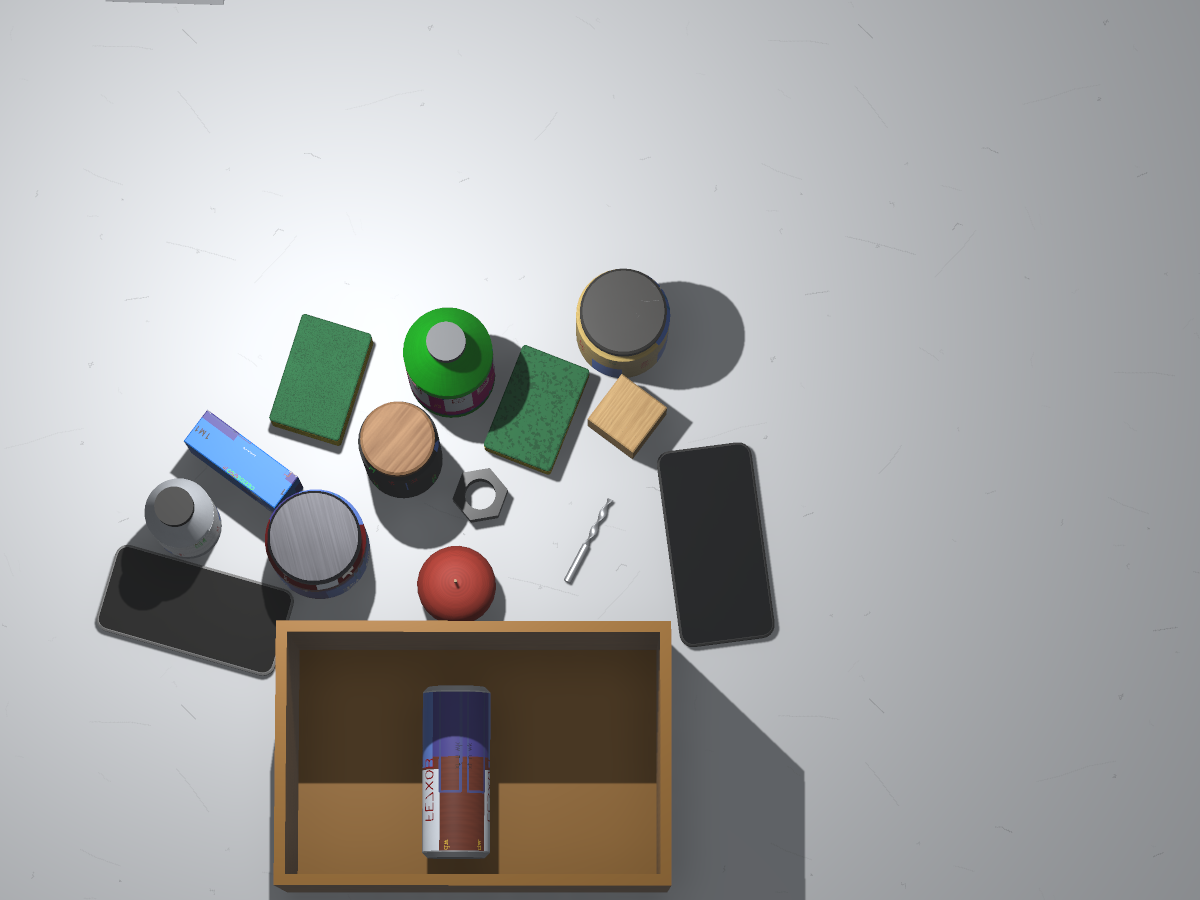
<question>what depth is the can seen at (x=456, y=772) at
No need to be exact.</question>
<answer>3.7 m</answer>
<question>Find the depth of the phone seen at (x=715, y=544). No need to be exact.</question>
<answer>3.7 m</answer>
<question>Camera distance of the surface at (x=458, y=397)? No need to be exact.</question>
<answer>3.7 m</answer>
<question>If you stretched a string from the surface at (x=339, y=505) straight to the phone seen at (x=715, y=544), how long would it be? No need to be exact.</question>
<answer>0.3 m</answer>
<question>Guess how far the cube seen at (x=627, y=416) is from the lens. No need to be exact.</question>
<answer>3.7 m</answer>
<question>How far from the cube seen at (x=627, y=416) is the can seen at (x=456, y=772)? No need to be exact.</question>
<answer>0.3 m</answer>
